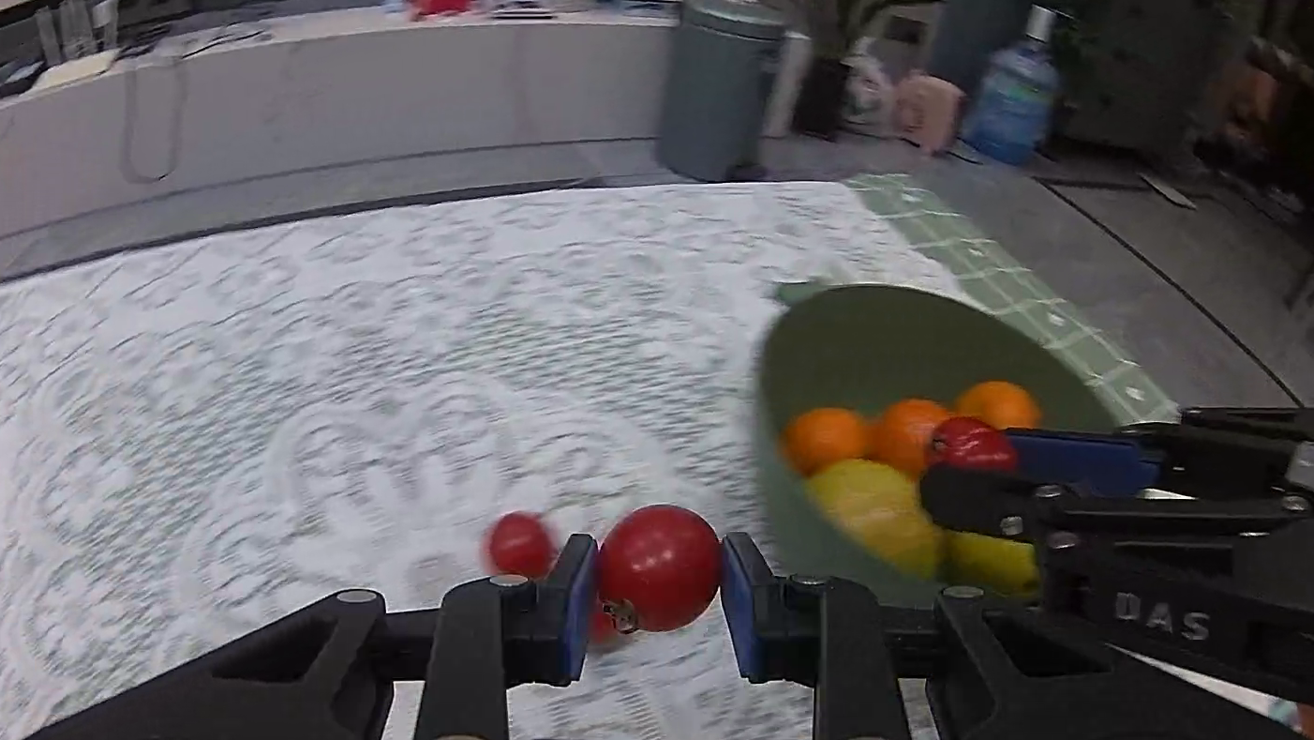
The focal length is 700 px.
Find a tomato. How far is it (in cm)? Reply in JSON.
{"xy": [660, 560], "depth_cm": 14.2}
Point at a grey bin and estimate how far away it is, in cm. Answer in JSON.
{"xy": [727, 43], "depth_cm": 135.4}
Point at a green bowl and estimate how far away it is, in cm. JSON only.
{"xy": [862, 348], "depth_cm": 35.6}
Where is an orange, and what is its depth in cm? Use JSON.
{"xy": [821, 437], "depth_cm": 31.5}
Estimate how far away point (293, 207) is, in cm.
123.5
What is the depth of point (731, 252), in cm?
51.0
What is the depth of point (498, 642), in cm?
8.6
